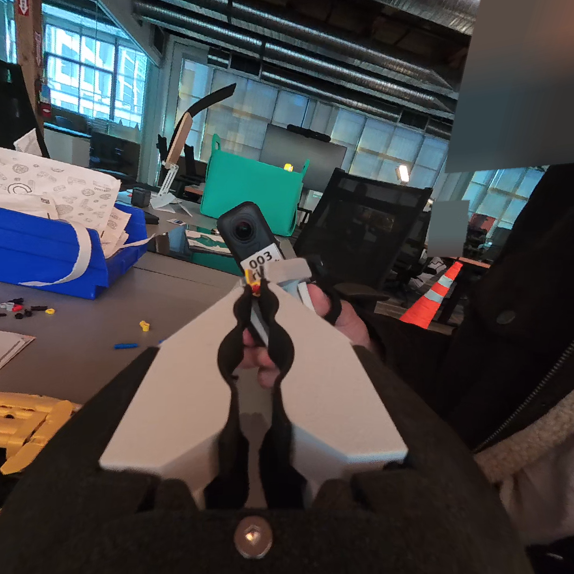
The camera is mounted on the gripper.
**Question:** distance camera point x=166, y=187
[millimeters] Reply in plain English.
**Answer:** Point x=166, y=187 has a depth from the camera of 1496 mm.

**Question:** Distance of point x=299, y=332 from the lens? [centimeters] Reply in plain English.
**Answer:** Along the camera's viewing axis, point x=299, y=332 is 10.1 cm out.

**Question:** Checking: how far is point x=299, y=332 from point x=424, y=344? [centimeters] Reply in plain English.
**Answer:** The distance of point x=299, y=332 from point x=424, y=344 is about 32.2 cm.

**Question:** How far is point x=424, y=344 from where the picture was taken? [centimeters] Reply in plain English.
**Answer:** Seen from the camera, point x=424, y=344 lies at a depth of 37.9 cm.

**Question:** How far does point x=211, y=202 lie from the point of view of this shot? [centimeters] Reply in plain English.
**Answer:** The distance between the lens and point x=211, y=202 is 134.5 cm.

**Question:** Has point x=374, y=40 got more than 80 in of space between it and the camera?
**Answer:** yes

